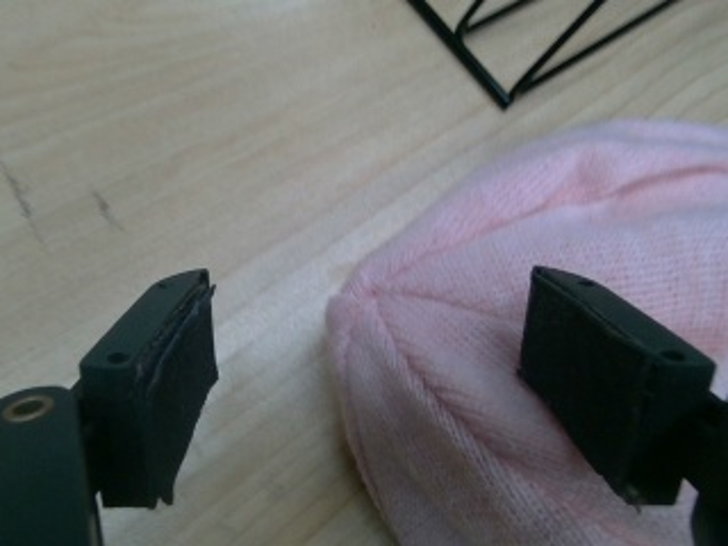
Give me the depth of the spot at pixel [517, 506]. 8.8 centimeters
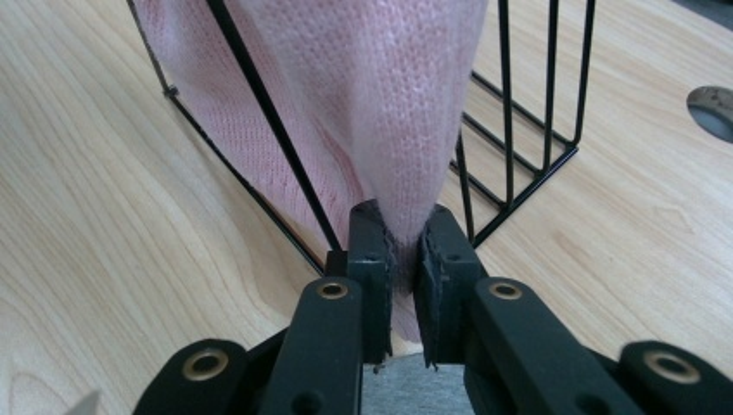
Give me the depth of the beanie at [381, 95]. 7.0 centimeters
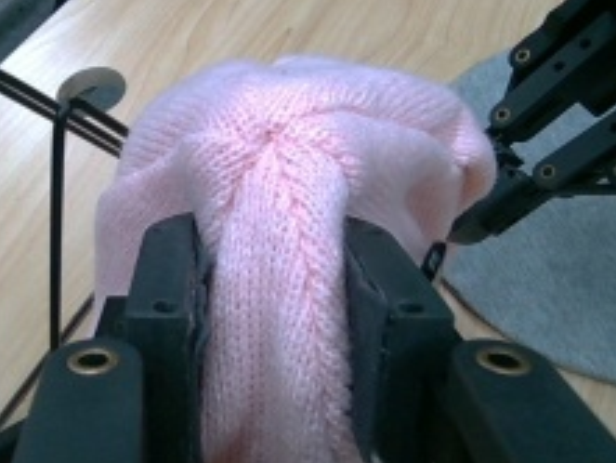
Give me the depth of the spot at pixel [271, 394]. 8.7 centimeters
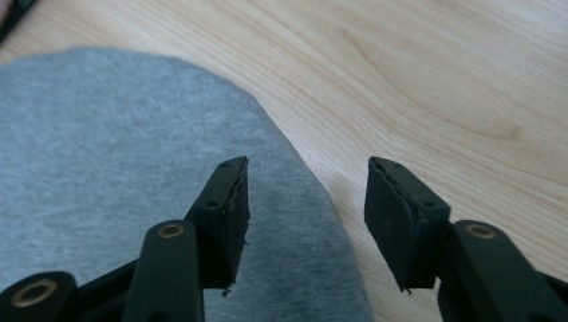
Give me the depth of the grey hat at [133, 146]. 12.9 centimeters
